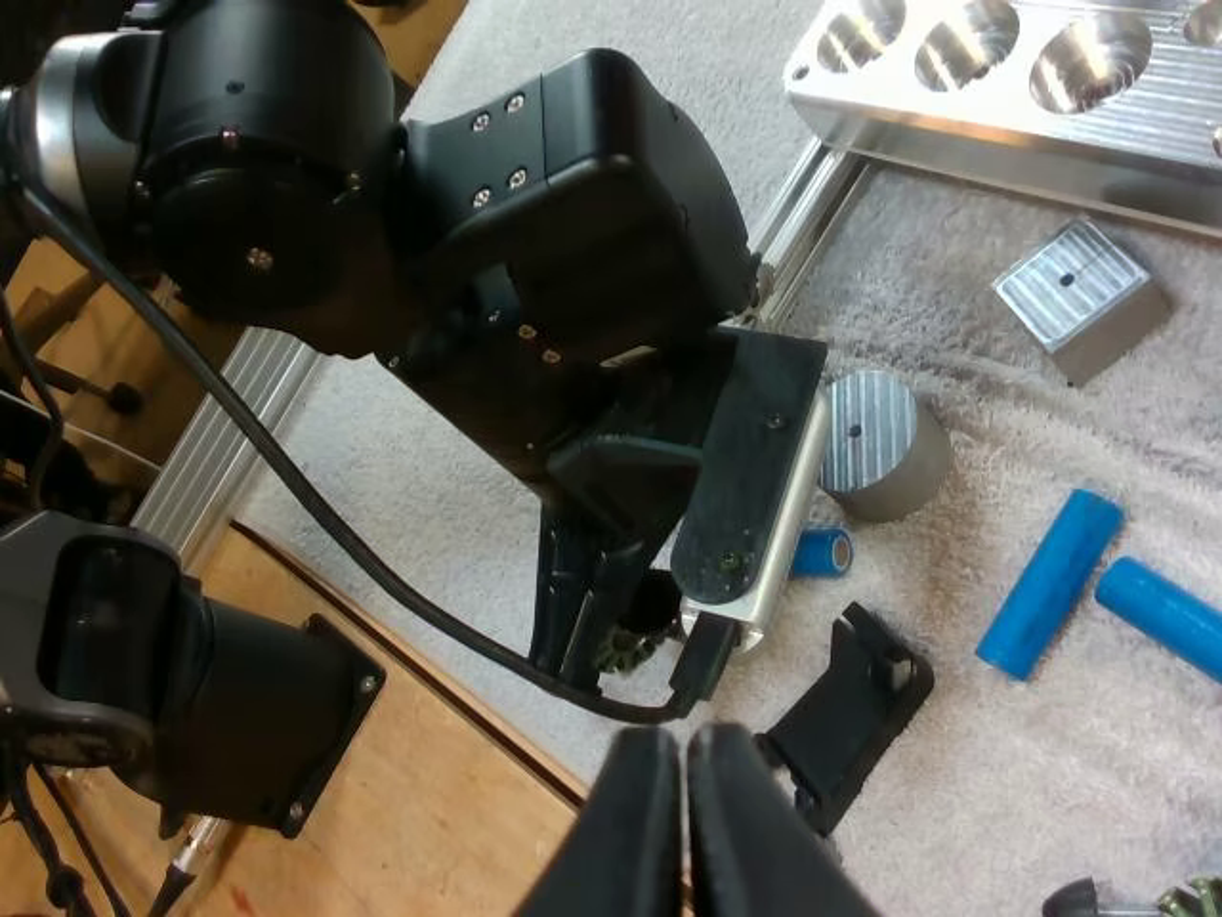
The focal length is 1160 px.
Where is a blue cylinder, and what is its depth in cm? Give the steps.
Location: (1131, 591)
Edge pixels: (1155, 638), (1184, 593)
Apparent size = √((1184 - 1155)² + (638 - 593)²) = 54 px
True size ≈ 1.6 cm
Distance from the camera = focal length · true size / apparent size = 1160 · 1.6 / 54 = 34.4 cm
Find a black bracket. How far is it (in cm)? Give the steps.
Location: (863, 702)
Edge pixels: (795, 781), (895, 639)
Apparent size = √((895 - 795)² + (781 - 639)²) = 174 px
True size ≈ 6.1 cm
Distance from the camera = focal length · true size / apparent size = 1160 · 6.1 / 174 = 40.7 cm
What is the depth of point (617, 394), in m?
0.351
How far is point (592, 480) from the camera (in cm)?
35.5
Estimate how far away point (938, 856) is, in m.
0.380
